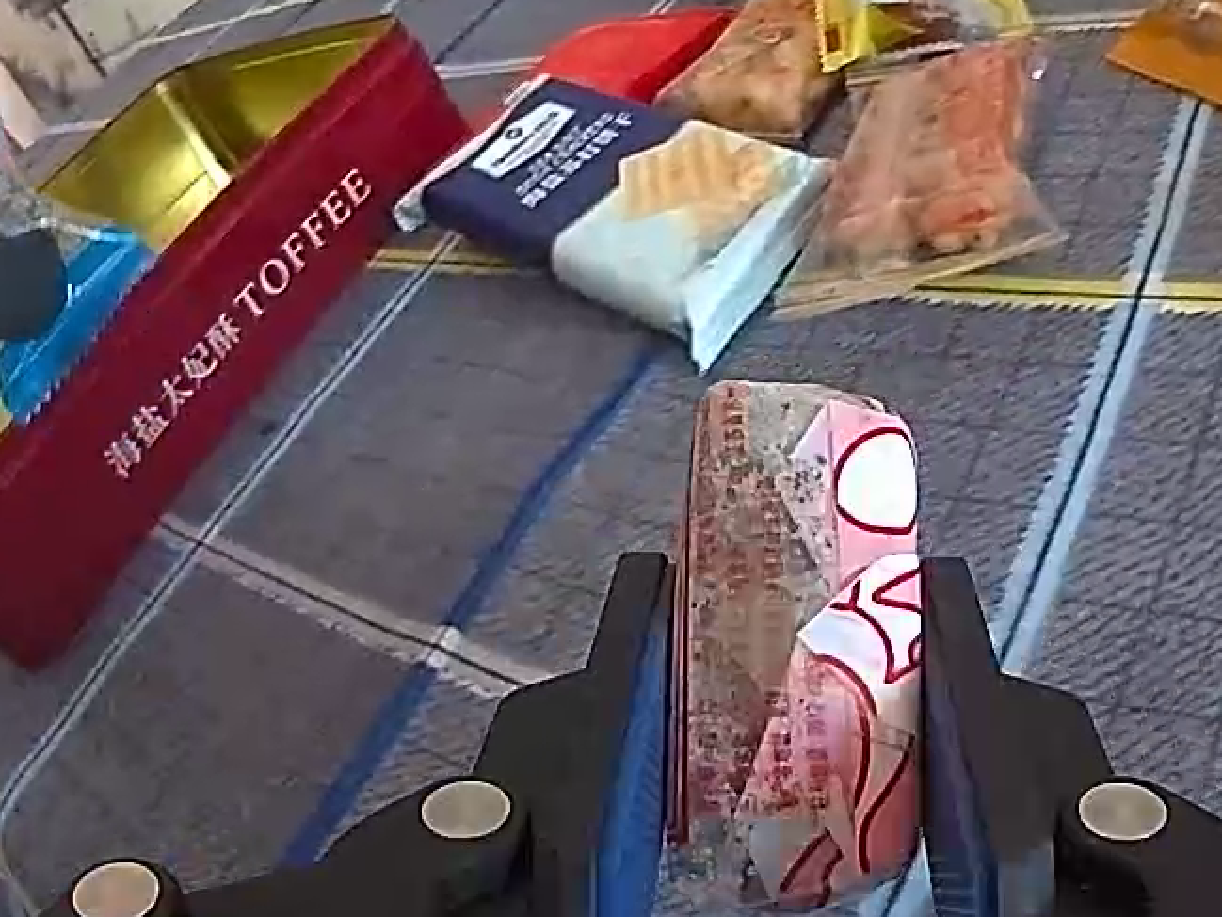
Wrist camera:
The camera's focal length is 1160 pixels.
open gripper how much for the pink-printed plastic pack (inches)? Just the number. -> 0.9
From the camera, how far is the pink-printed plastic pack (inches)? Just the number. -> 4.2
